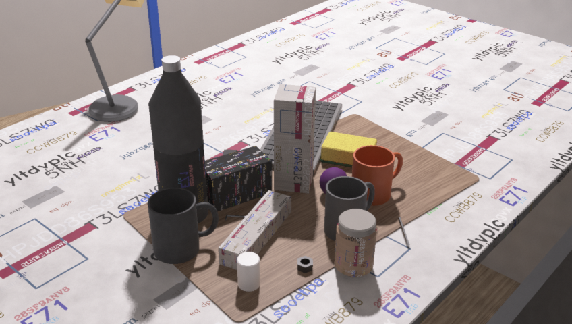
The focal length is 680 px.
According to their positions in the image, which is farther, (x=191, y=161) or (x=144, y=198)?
(x=144, y=198)

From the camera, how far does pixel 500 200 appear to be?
4.320 feet

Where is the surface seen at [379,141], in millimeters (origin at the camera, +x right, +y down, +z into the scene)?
(206, -45, 1496)

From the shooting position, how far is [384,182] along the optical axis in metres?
1.270

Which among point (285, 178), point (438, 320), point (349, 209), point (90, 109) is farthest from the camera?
point (438, 320)

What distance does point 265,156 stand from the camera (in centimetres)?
129.3

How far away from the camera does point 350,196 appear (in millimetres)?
1226

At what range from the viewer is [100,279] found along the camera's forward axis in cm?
111.8

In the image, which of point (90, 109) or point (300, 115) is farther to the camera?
point (90, 109)

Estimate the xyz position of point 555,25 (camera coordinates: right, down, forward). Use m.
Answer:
(0.787, -0.397, 1.975)

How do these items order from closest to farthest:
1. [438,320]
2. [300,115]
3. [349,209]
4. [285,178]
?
[349,209] < [300,115] < [285,178] < [438,320]

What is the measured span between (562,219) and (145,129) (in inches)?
56.11

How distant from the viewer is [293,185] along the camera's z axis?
1.319m

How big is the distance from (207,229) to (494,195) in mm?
569

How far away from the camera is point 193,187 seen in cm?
119.6

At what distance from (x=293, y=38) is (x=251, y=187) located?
32.43 inches

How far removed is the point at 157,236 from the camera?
3.689 feet

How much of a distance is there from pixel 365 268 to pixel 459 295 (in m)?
1.389

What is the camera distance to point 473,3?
6.960 feet

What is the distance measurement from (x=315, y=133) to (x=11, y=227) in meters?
0.646

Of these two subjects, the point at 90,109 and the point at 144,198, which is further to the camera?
the point at 90,109

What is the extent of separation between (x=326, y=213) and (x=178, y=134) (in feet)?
0.961

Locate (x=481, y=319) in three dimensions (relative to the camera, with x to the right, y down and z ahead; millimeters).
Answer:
(659, 532, 2285)
